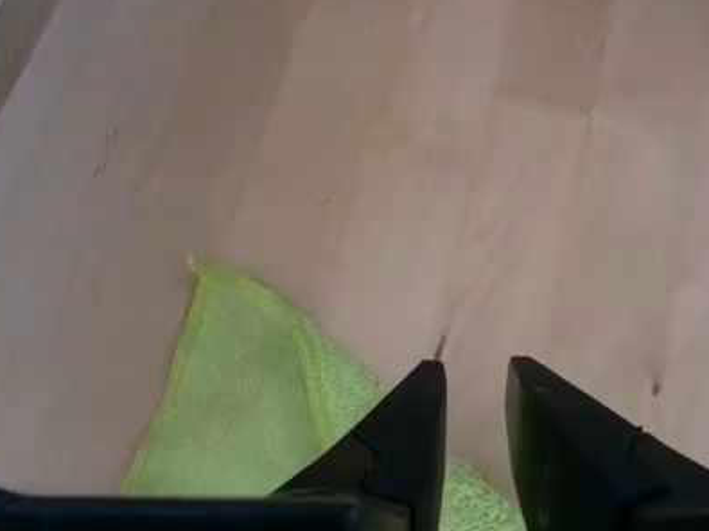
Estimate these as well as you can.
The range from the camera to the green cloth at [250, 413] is 23 centimeters.
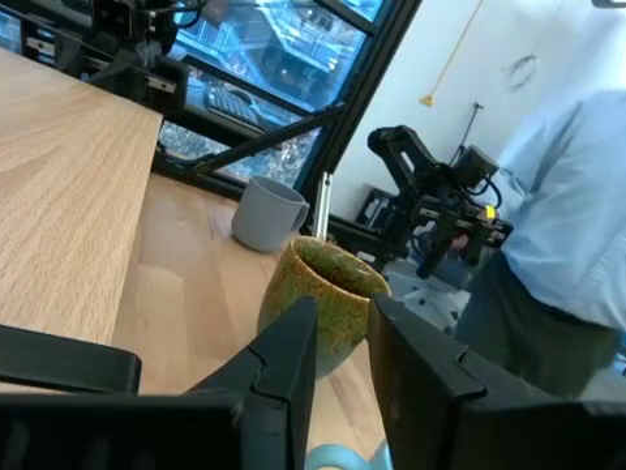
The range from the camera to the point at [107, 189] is 20 centimeters.
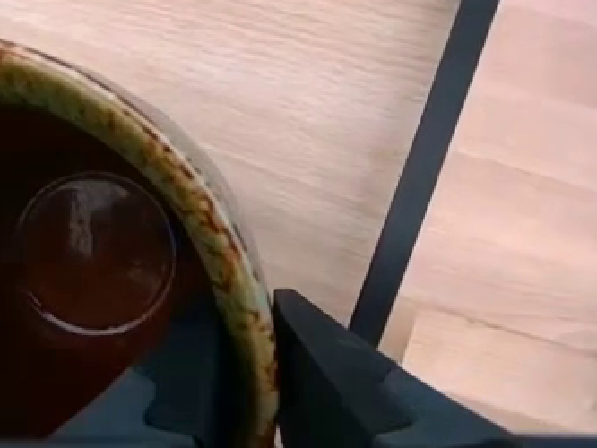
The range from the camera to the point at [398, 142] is 22 centimeters.
